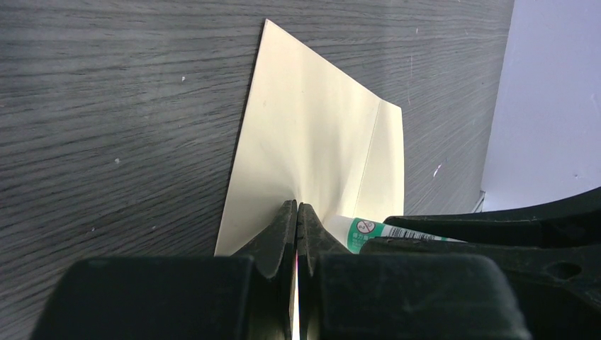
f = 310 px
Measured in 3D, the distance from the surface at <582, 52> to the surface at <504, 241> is 50.0 centimeters.
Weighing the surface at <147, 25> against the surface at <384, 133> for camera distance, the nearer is the surface at <147, 25>.
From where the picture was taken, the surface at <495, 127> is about 55.8 centimeters away.
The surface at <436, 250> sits 13.4 centimeters from the camera.
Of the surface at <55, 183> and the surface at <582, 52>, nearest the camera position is the surface at <55, 183>.
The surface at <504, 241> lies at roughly 14.1 centimeters from the camera.
